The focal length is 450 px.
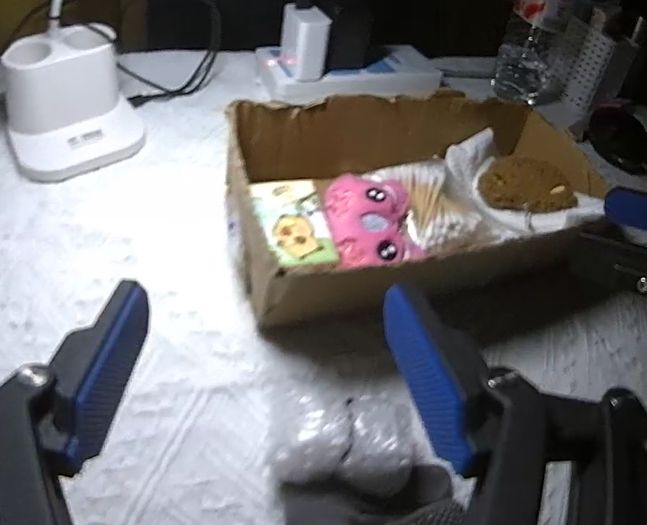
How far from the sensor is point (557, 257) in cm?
28.7

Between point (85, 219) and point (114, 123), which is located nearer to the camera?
point (85, 219)

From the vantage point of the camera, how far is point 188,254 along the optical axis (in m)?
0.258

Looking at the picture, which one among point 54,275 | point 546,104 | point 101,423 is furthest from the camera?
point 546,104

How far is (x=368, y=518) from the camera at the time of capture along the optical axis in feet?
0.588

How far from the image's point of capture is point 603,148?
16.60 inches

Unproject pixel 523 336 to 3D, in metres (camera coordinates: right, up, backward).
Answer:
(0.132, -0.053, -0.272)

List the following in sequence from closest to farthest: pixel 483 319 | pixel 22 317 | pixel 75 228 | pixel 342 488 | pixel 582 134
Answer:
pixel 342 488
pixel 22 317
pixel 75 228
pixel 483 319
pixel 582 134

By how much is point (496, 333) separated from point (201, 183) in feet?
0.735

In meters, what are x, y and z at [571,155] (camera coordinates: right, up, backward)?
(0.203, 0.075, -0.312)

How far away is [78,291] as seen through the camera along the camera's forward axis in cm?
22.3

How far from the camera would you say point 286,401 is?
0.199m

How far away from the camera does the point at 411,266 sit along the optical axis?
0.207 m

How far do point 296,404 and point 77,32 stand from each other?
298mm

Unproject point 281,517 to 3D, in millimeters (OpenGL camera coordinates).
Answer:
(-15, -119, -181)

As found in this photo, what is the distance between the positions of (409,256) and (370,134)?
0.327ft

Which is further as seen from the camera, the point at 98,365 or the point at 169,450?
the point at 169,450

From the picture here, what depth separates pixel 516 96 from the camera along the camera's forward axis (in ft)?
1.543

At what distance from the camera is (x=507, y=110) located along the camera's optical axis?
1.084ft

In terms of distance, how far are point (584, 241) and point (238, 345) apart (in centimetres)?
17.3

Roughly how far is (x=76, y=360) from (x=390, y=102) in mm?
264

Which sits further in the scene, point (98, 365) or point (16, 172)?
point (16, 172)

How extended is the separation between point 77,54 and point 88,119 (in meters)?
0.056
